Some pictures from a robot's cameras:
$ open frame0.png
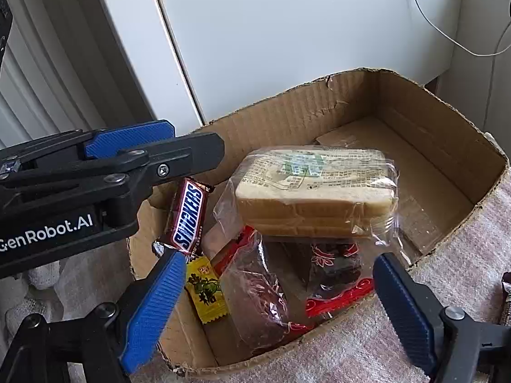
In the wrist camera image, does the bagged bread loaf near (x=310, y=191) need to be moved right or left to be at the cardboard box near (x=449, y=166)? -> right
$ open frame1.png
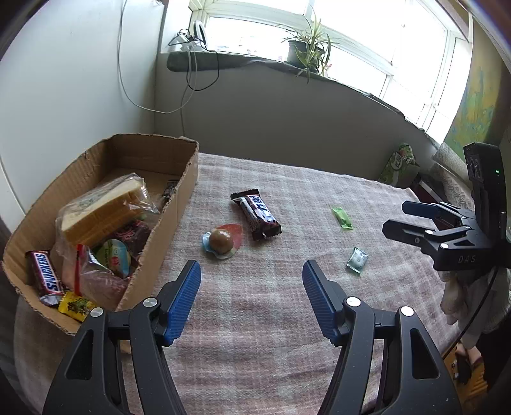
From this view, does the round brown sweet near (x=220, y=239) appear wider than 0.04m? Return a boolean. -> false
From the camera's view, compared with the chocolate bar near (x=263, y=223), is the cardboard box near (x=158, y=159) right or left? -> left
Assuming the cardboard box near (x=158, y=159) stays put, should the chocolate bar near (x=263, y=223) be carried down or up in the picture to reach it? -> up
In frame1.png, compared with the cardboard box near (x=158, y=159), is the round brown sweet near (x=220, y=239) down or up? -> down
